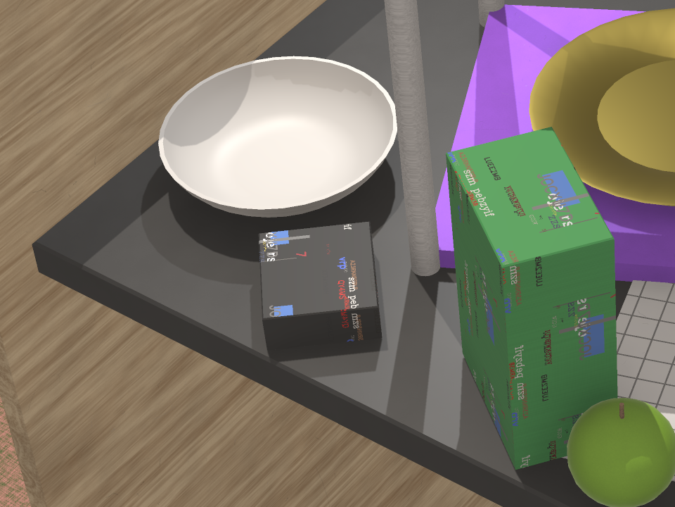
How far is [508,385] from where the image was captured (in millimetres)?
1273

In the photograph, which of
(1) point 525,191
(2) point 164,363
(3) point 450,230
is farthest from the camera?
(2) point 164,363

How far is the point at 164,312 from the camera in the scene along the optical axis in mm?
1447

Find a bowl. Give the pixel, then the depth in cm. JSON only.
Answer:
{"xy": [278, 135], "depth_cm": 155.3}

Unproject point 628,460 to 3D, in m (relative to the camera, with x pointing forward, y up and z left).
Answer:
(1.247, -0.111, -0.157)

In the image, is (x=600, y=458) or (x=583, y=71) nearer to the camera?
(x=600, y=458)

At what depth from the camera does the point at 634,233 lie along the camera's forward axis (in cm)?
143.2

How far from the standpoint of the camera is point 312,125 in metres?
1.557

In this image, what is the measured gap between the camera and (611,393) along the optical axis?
1.293 meters

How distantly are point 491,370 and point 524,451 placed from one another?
4.9 cm

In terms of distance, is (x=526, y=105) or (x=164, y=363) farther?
(x=164, y=363)

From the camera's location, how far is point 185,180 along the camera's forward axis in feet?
4.916

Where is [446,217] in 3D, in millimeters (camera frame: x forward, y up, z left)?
(1459, 22, -68)

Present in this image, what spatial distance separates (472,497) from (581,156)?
85.4 cm

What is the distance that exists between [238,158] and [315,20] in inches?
6.33

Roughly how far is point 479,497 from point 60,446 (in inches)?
27.28

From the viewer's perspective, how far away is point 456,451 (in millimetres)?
1331

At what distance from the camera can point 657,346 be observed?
1.376 meters
